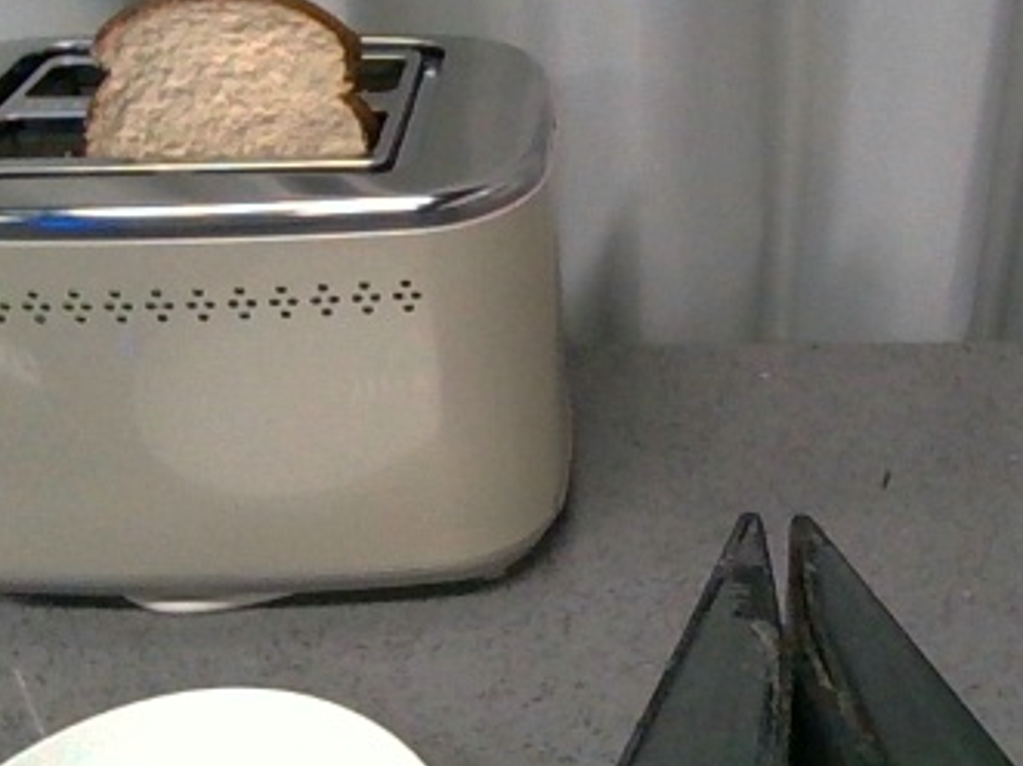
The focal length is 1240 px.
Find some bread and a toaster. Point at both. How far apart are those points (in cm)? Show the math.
Bread: at (217, 72), depth: about 42.7 cm
Toaster: at (177, 387), depth: about 42.0 cm
Difference across the image: about 11.0 cm
Depth difference = 42.7 - 42.0 = 0.7 cm
Distance = sqrt(difference across the image^2 + depth difference^2) = sqrt(11.0^2 + 0.7^2) = 11.0 cm
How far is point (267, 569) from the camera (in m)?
0.469
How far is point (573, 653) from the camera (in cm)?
46.7
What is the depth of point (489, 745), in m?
0.432
